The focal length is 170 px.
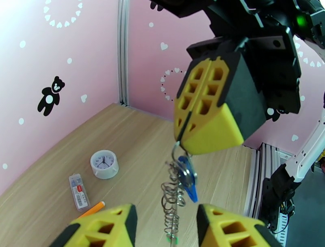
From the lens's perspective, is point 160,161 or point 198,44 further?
point 160,161

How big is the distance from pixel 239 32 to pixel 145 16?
682 mm

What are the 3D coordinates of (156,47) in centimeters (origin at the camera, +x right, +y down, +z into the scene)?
(-4.2, -34.9, 68.6)

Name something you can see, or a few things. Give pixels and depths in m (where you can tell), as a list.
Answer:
- white round clock (104, 163): 0.486 m
- blue-headed key (189, 180): 0.110 m
- keyring (172, 203)

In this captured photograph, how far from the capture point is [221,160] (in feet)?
1.872

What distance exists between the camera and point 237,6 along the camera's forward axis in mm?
87

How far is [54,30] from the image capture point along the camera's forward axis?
405 millimetres

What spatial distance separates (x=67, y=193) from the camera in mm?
408

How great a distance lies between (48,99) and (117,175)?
1.228ft

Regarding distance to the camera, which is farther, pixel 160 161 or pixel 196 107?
pixel 160 161

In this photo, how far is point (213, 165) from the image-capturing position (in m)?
0.547

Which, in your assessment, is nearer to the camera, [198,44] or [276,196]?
[198,44]

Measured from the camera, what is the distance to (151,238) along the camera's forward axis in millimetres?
339

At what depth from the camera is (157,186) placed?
1.545 ft

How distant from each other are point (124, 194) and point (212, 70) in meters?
0.428

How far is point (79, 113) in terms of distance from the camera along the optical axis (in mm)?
665

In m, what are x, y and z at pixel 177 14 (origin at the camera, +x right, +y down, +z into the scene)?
(0.008, -0.078, 0.098)

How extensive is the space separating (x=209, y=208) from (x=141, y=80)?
792mm
